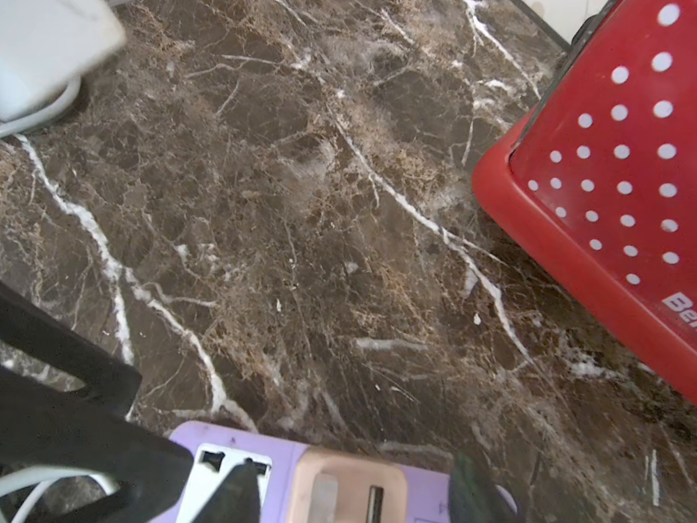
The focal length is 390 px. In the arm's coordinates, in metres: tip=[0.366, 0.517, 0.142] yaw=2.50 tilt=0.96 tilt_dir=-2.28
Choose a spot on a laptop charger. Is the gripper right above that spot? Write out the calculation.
Laptop charger: at (348, 505)
Spot straight below the gripper: (344, 481)
Error right in the image ≈ 0.001 m
Error up in the image ≈ -0.007 m
Image right, in the arm's axes = (cos(yaw), sin(yaw)) = (cos(2.50), sin(2.50)) = (-0.801, 0.598)
Image up, in the arm's axes = (-sin(yaw), cos(yaw)) = (-0.598, -0.801)
Move = error right × image right + error up × image up = 0.001 × (-0.801, 0.598) + (-0.007) × (-0.598, -0.801) = (0.003, 0.006) m
Goal = tip + move = (0.366, 0.517) + (0.003, 0.006) = (0.369, 0.523) m
Distance to move = √(0.003² + 0.006²) = 0.007 m
Lined up (within 0.02 m)? 0.007 < 0.02, so yes
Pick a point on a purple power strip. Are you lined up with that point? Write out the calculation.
Purple power strip: at (280, 455)
Spot straight below the gripper: (344, 481)
Error right in the image ≈ -0.026 m
Error up in the image ≈ 0.009 m
Image right, in the arm's axes = (cos(yaw), sin(yaw)) = (cos(2.50), sin(2.50)) = (-0.801, 0.598)
Image up, in the arm's axes = (-sin(yaw), cos(yaw)) = (-0.598, -0.801)
Move = error right × image right + error up × image up = -0.026 × (-0.801, 0.598) + 0.009 × (-0.598, -0.801) = (0.015, -0.023) m
Goal = tip + move = (0.366, 0.517) + (0.015, -0.023) = (0.381, 0.494) m
Distance to move = √(0.015² + (-0.023)²) = 0.027 m
Lined up (within 0.02 m)? 0.027 ≥ 0.02, so no
